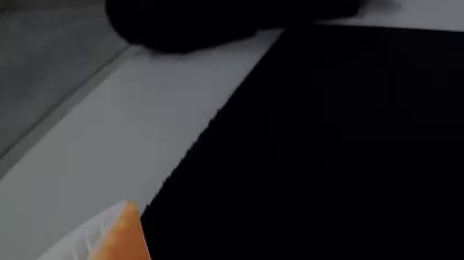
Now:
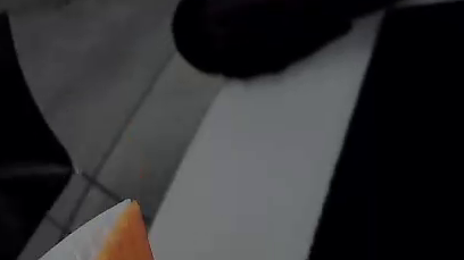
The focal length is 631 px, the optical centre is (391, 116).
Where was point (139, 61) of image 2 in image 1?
[46, 83]
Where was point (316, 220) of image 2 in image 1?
[191, 142]
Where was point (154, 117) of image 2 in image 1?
hidden
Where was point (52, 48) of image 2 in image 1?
out of view
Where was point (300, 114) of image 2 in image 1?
[196, 78]
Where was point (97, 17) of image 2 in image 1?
[17, 35]
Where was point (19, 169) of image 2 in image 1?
out of view
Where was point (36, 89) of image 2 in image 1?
out of view
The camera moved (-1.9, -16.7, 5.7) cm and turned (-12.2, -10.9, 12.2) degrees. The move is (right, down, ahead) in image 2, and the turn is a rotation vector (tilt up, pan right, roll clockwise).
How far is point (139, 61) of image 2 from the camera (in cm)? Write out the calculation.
In image 1: (46, 83)
Lens distortion: too large to triangulate
Estimated depth ≈ 264.1 cm
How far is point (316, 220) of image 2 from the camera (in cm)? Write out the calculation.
In image 1: (191, 142)
Lens distortion: too large to triangulate
Estimated depth ≈ 55.6 cm
